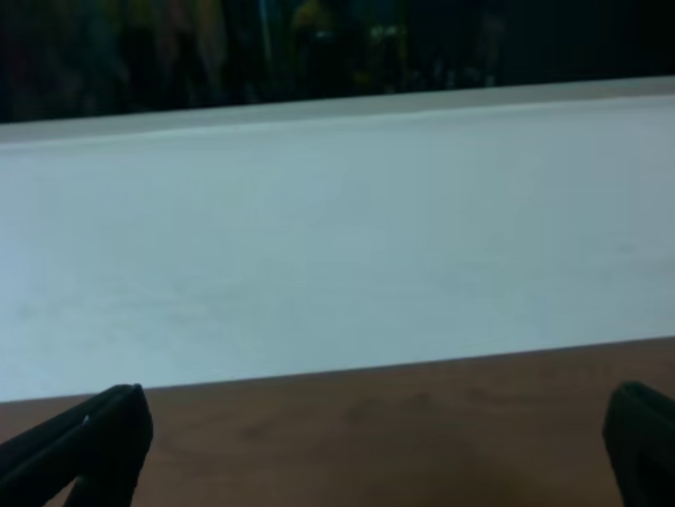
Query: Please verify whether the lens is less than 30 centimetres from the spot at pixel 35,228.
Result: no
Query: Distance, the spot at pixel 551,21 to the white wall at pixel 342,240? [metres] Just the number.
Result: 0.391
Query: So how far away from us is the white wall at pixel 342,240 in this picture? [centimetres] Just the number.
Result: 60.0
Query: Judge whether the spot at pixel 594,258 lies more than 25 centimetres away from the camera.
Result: yes
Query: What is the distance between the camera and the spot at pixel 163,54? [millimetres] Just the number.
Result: 559
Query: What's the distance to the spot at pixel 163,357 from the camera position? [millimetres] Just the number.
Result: 665
